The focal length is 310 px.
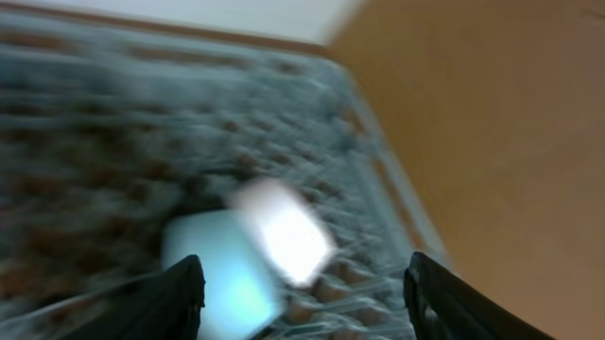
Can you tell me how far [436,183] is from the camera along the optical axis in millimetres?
541

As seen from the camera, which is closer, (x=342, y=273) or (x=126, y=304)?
(x=126, y=304)

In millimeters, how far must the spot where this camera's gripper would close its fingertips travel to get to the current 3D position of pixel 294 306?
269

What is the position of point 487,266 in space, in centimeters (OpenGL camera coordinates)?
(31.3, -16.4, -50.7)

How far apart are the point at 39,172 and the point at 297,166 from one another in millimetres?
278

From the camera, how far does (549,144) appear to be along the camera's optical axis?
420 millimetres

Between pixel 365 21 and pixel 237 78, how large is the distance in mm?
304

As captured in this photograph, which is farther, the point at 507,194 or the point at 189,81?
the point at 507,194

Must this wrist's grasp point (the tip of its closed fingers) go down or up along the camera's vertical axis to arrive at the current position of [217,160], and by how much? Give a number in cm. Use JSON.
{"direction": "up", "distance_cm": 4.5}

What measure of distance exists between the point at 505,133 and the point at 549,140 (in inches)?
2.11

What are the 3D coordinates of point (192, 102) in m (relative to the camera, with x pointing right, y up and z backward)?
(-0.133, 0.082, -0.379)

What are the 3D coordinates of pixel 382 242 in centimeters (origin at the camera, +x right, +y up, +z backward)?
(11.7, -10.4, -43.5)

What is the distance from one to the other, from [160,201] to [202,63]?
18.3 cm

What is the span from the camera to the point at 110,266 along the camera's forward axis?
27.1 centimetres

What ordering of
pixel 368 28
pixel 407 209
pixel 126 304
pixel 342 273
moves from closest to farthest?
pixel 126 304 < pixel 342 273 < pixel 407 209 < pixel 368 28

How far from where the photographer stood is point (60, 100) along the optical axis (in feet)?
0.97

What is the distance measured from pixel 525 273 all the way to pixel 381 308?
0.26 meters

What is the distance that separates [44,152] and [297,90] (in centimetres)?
32.2

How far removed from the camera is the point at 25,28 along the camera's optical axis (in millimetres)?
251

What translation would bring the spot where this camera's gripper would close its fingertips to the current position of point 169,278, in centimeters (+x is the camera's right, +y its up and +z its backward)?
(-3.2, 0.8, 1.9)

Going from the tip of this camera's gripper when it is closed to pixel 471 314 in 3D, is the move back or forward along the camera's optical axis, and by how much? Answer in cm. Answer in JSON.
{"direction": "back", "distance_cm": 3.4}

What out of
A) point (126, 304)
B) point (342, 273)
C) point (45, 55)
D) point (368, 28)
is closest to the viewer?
point (126, 304)

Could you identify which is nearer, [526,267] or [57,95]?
[57,95]

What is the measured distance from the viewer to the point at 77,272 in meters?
0.26

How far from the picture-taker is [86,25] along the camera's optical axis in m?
0.28

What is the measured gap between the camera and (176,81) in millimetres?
376

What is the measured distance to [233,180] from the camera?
1.217ft
